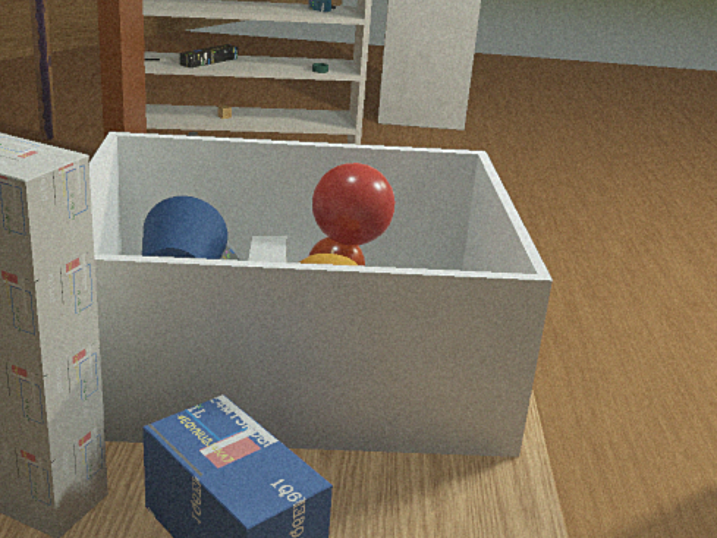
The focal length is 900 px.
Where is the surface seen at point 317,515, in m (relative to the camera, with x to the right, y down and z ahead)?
(-0.028, 0.166, 0.611)

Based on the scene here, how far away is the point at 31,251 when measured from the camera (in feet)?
1.783

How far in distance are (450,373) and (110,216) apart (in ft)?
1.325

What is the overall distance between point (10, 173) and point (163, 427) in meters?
0.220

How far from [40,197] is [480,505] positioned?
0.410 meters

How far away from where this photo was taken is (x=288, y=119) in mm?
2721

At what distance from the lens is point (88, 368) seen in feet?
2.059

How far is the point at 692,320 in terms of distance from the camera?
248.7cm

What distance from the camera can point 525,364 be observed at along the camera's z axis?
0.734 metres

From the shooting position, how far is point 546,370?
2.201 metres

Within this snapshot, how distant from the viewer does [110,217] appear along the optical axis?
3.021 feet

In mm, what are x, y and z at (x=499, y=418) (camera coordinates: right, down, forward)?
(117, 125, 757)

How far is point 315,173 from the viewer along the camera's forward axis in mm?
960

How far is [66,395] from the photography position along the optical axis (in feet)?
2.008

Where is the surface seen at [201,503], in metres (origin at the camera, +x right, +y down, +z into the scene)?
(-0.106, 0.158, 0.607)
